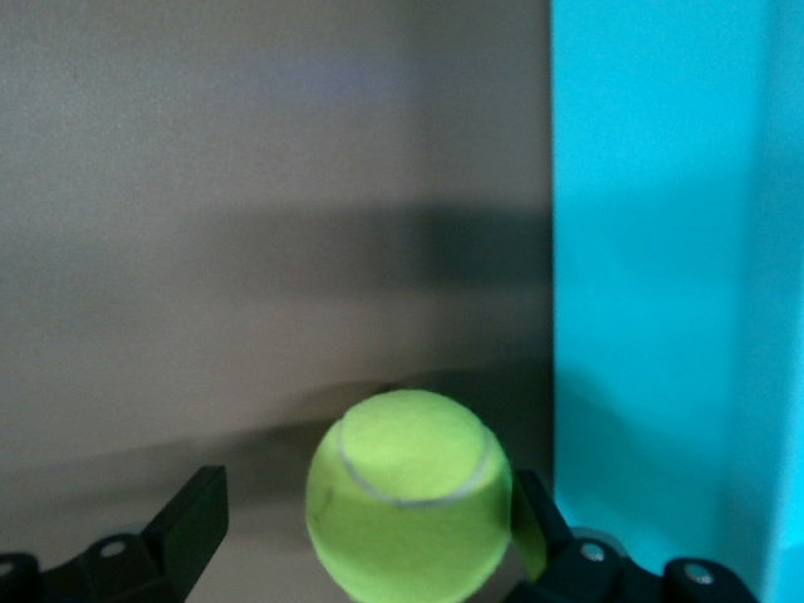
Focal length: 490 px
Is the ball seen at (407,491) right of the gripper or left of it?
right
